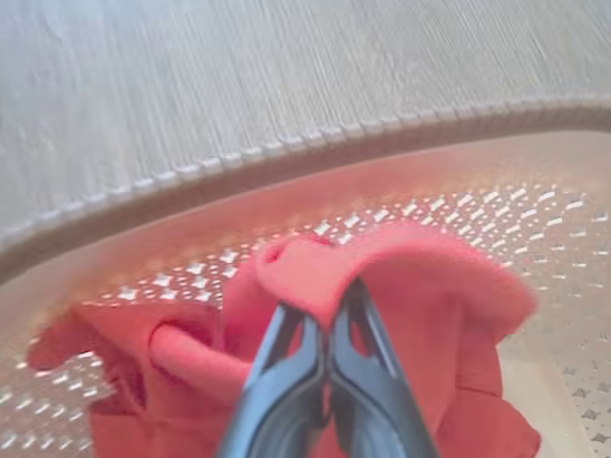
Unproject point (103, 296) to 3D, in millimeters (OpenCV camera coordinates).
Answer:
(-67, 23, 186)

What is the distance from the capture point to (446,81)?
0.391 metres

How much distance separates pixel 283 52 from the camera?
1.261 feet

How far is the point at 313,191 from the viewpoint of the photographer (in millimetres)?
192

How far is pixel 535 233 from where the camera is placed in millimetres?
230

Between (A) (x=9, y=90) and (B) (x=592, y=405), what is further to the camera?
(A) (x=9, y=90)

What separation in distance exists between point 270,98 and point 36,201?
15.7 cm

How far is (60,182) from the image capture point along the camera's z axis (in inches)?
13.18

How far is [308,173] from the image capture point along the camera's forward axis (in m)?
0.187

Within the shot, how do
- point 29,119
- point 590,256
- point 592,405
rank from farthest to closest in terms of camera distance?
1. point 29,119
2. point 592,405
3. point 590,256

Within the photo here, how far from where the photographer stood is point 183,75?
0.369 m

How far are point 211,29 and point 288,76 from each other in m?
0.064

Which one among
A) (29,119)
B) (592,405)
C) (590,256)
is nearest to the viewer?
(590,256)

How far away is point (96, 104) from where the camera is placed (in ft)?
1.166

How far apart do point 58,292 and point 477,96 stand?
31.8 centimetres

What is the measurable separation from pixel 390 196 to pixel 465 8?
11.24 inches

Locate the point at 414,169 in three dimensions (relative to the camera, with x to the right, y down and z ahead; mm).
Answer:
(39, -22, 197)

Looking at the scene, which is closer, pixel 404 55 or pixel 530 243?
pixel 530 243

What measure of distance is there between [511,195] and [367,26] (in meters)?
0.234

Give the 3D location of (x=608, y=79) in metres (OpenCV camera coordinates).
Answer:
(0.238, -0.118, 0.410)

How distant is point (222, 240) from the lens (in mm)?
193

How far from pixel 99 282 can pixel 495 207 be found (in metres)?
0.152
